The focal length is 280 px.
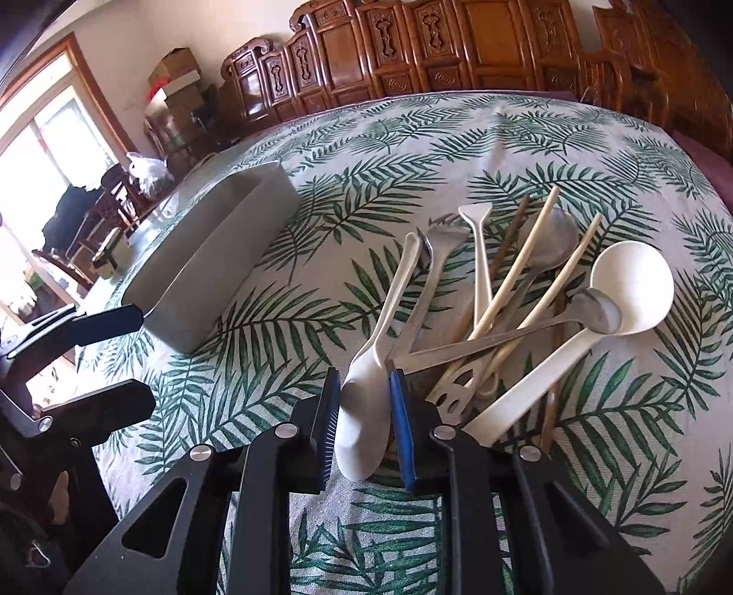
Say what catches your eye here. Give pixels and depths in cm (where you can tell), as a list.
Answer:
- tray (220, 270): 21.0 cm
- metal fork (431, 275): 16.2 cm
- big white ladle spoon (632, 286)
- metal spoon (596, 311): 11.9 cm

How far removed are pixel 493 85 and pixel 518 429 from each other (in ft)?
3.967

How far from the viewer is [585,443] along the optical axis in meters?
0.087

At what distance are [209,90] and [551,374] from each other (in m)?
2.409

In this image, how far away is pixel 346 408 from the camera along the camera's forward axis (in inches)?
4.66

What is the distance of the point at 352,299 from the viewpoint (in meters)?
0.181

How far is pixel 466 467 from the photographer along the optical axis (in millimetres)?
60

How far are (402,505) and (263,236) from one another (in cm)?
23.9

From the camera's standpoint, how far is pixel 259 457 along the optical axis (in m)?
0.064

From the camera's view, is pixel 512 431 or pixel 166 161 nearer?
pixel 512 431

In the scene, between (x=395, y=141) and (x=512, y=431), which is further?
(x=395, y=141)

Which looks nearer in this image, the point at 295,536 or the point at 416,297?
the point at 295,536

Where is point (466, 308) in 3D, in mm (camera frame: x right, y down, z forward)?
(56, 0, 150)

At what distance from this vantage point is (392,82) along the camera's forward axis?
0.945 meters

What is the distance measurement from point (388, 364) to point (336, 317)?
0.059 metres

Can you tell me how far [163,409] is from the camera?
177mm

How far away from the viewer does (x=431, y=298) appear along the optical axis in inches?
6.28

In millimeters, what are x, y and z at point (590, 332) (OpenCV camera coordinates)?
(111, 12, 106)
